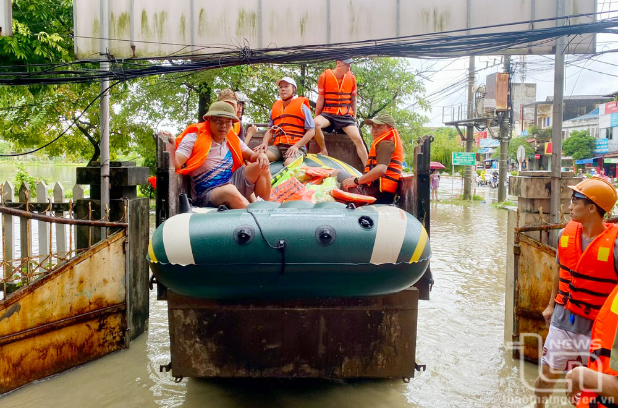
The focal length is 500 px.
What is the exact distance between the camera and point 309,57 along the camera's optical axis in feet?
20.9

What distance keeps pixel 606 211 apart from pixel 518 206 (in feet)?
8.22

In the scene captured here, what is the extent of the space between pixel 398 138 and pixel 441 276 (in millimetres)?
4343

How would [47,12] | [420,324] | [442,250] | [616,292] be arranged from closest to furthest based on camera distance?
1. [616,292]
2. [420,324]
3. [47,12]
4. [442,250]

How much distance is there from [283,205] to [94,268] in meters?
2.51

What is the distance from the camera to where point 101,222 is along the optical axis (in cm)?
517

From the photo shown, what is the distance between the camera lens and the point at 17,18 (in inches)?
332

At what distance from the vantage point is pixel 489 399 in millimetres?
4461

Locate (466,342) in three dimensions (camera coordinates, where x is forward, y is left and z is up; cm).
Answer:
(580, -183, -160)

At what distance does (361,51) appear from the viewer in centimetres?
620

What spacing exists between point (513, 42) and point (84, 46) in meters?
5.53

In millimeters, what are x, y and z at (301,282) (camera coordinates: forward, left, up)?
(3219, 50, -508)

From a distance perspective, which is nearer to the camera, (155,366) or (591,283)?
(591,283)

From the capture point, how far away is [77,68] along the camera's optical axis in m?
6.71

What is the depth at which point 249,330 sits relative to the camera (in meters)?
3.82

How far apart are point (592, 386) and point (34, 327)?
438 cm

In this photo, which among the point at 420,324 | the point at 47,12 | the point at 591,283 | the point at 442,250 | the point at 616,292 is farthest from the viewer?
the point at 442,250

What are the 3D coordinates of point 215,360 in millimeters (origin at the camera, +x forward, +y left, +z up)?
(3863, 719, -1211)

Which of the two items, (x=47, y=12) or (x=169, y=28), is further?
(x=47, y=12)

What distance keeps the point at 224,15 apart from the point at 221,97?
236cm

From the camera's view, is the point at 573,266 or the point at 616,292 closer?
the point at 616,292

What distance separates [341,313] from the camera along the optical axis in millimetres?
3799

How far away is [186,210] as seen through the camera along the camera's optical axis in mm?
3941
